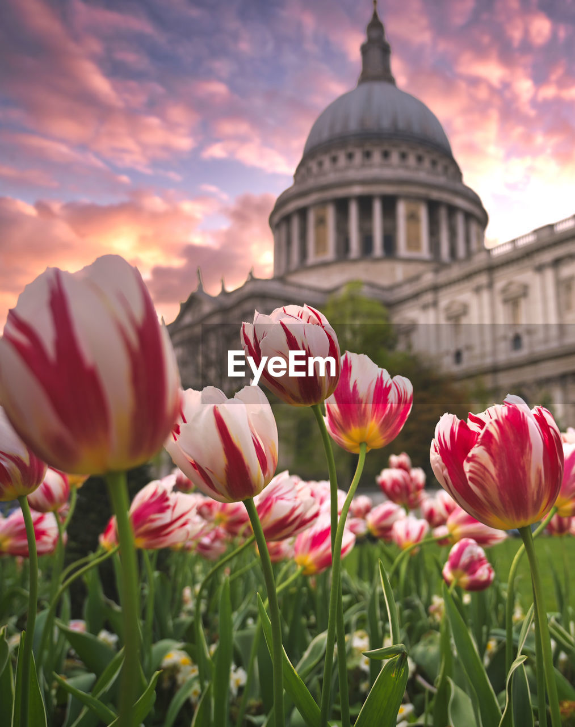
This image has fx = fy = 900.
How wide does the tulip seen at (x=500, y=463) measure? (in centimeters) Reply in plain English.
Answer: I'd say 6.5 cm.
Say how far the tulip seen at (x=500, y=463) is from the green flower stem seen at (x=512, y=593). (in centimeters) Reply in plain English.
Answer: approx 17.1 cm
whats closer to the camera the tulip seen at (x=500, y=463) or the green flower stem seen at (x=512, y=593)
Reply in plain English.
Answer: Going with the tulip.
